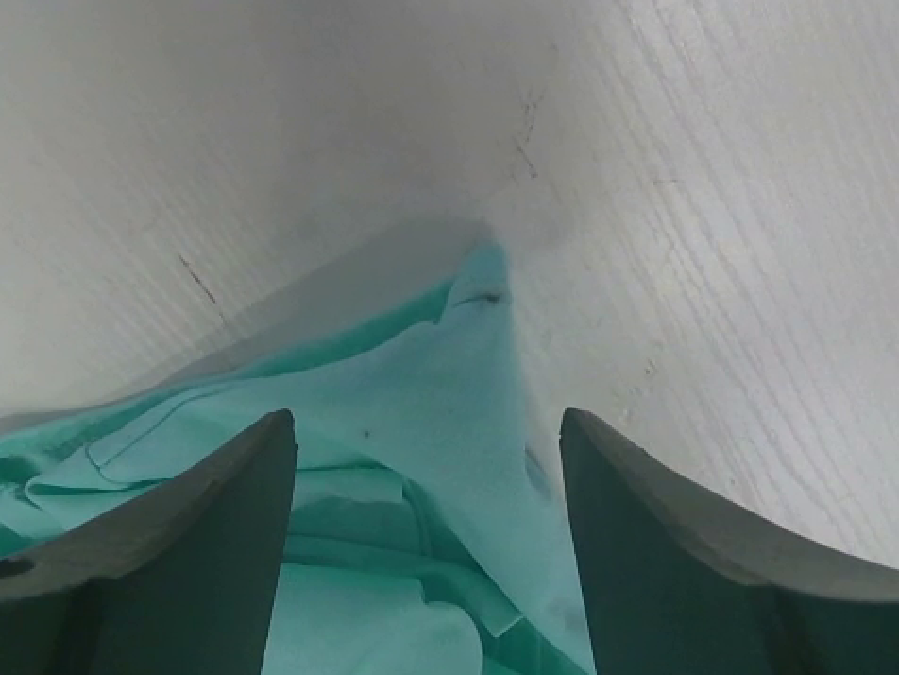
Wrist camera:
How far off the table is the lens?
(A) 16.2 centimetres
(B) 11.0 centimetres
A
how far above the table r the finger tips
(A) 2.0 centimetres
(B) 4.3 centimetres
B
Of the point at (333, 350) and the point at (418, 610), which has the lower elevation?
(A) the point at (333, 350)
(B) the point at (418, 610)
A
